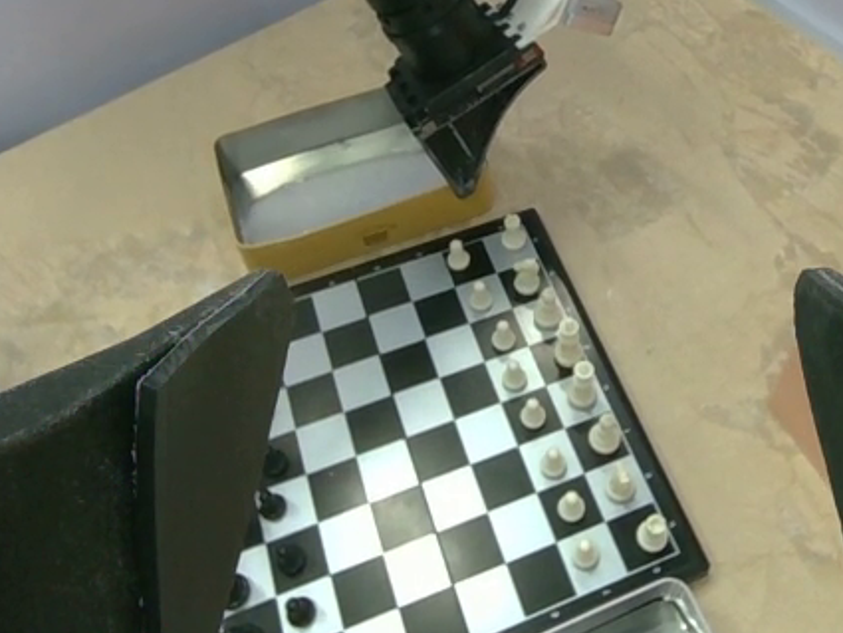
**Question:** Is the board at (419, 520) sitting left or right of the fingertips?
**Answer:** left

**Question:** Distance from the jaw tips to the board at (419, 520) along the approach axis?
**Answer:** 3.4 in

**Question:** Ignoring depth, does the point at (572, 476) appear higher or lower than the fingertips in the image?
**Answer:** lower

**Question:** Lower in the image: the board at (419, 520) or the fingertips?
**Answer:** the board at (419, 520)

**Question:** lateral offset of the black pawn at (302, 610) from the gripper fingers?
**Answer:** left 5.3 in

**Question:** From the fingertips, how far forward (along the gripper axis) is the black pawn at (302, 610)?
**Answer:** 1.4 in

